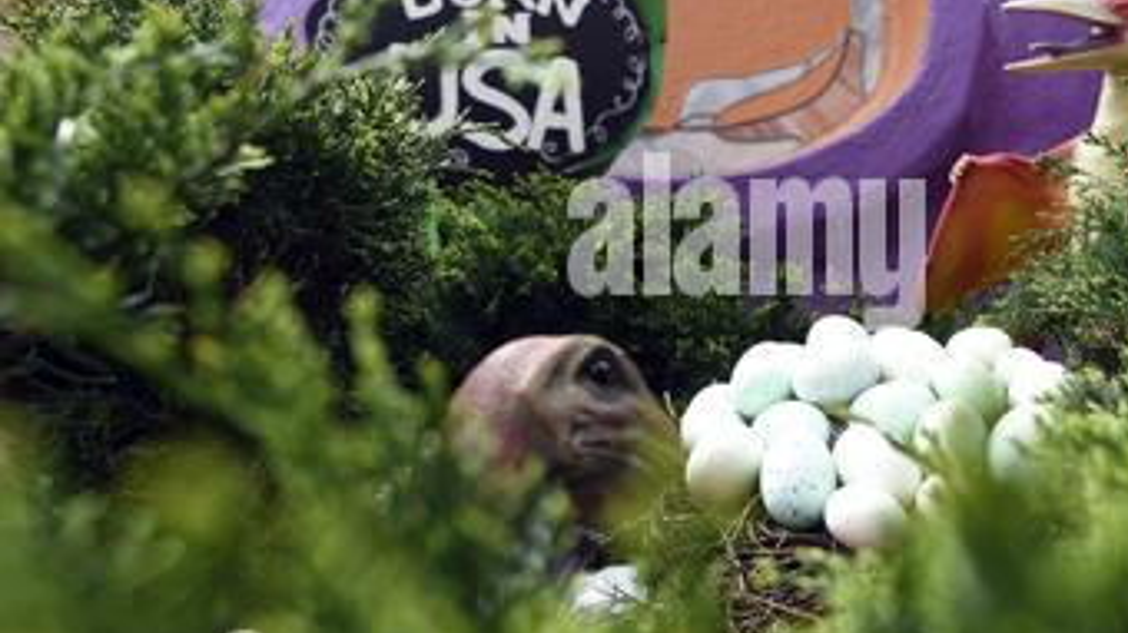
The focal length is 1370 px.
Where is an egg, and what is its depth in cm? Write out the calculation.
Location: (797, 478)
Opposite edges: (797, 432), (797, 531)
Size in the image = 531 - 432 = 99 px
Real size ≈ 5.1 cm
Depth = focal length × real size / size in the image = 1370 × 5.1 / 99 = 70.6 cm
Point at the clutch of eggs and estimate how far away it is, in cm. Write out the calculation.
Location: (864, 425)
Opposite edges: (688, 462), (1059, 382)
Size in the image = √((1059 - 688)² + (462 - 382)²) = 380 px
Real size ≈ 19.8 cm
Depth = focal length × real size / size in the image = 1370 × 19.8 / 380 = 71.4 cm
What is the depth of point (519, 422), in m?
0.64
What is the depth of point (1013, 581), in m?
0.32
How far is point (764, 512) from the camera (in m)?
0.72
